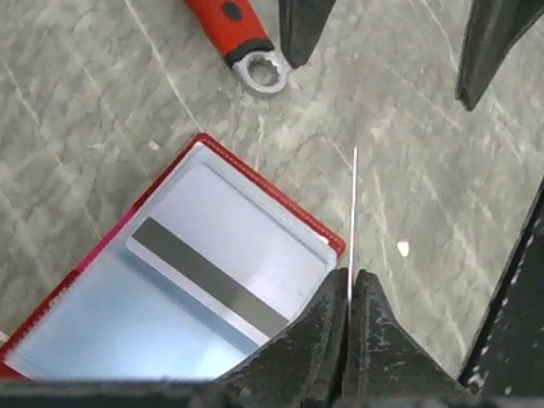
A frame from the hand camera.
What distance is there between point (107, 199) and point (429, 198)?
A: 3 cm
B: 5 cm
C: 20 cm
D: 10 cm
C
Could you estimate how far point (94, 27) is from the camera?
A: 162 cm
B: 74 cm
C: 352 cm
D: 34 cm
D
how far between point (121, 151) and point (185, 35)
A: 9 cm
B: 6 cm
A
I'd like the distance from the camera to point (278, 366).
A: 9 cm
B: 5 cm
A
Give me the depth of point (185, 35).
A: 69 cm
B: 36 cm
B
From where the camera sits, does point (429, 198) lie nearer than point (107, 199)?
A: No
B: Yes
A
